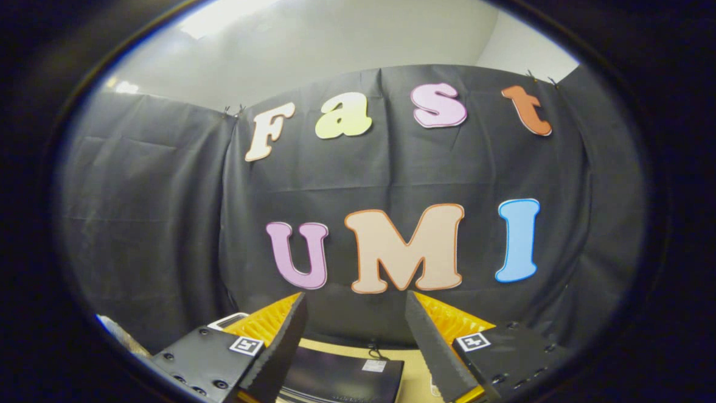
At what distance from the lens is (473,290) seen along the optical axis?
48.8 cm

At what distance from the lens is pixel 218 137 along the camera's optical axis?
0.876 m

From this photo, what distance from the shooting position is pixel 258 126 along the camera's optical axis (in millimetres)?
873

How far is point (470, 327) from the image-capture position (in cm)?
7.3

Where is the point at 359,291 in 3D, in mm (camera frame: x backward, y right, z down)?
(-604, 6, 342)

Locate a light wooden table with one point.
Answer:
(418, 385)

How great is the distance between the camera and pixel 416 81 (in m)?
0.626

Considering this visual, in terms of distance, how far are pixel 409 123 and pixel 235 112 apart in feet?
3.746

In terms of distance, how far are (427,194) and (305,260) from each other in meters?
0.502

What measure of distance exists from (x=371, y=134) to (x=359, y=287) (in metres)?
0.595

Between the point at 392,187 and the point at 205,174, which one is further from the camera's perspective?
the point at 205,174

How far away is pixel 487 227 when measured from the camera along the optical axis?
0.501 m

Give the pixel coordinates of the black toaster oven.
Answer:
[342,378]

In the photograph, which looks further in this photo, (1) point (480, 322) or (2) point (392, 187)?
(2) point (392, 187)

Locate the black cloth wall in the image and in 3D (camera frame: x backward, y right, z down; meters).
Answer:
(354,171), at (-0.651, -0.012, -0.112)

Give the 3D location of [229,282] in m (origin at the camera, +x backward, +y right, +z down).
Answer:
(-0.771, -0.655, 0.453)

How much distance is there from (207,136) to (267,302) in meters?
1.049

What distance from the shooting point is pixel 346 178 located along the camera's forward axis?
25.86 inches

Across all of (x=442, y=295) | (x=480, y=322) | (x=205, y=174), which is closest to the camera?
(x=480, y=322)

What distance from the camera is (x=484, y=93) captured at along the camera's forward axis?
52.6 centimetres
